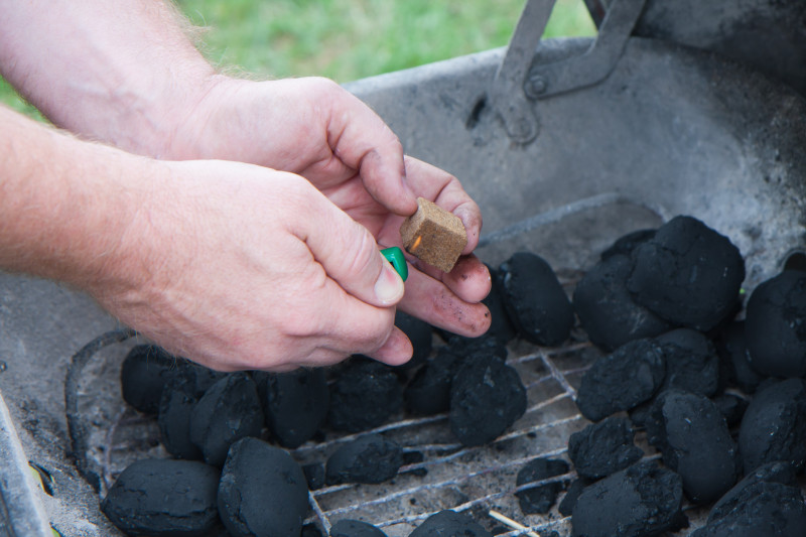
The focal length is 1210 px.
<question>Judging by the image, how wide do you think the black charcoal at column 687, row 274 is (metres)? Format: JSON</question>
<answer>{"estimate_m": 0.060}</answer>
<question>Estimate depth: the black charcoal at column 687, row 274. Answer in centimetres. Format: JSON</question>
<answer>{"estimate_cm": 63.0}</answer>
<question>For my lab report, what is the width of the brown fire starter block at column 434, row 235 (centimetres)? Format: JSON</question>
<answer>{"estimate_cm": 2.7}</answer>
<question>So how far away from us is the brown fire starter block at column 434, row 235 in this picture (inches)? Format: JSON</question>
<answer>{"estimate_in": 21.7}</answer>
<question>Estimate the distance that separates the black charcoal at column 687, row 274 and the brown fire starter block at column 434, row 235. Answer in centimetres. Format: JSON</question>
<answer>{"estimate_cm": 15.6}</answer>
